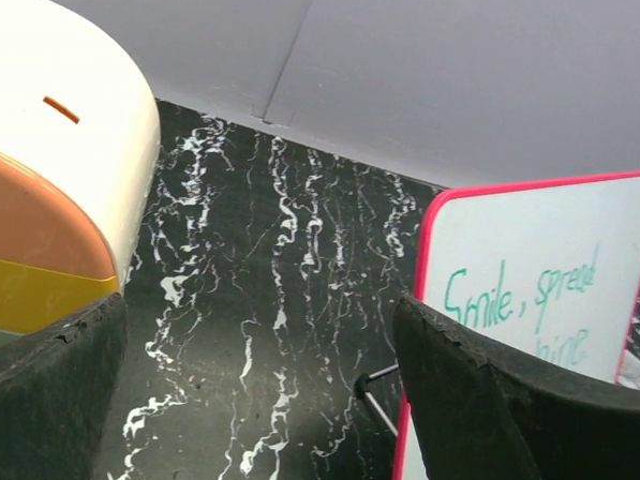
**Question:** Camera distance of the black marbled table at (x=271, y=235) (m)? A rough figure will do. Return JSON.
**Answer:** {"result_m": 0.60}

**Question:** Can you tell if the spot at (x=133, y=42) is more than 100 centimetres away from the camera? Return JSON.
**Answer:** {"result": false}

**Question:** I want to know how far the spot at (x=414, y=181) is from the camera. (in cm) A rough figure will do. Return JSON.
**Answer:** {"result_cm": 84}

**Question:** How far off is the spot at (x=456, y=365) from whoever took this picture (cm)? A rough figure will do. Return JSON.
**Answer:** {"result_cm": 10}

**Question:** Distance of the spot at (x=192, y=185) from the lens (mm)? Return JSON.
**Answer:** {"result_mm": 602}

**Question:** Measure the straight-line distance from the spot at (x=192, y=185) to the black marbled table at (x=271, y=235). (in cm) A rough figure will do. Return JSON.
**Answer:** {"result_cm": 12}

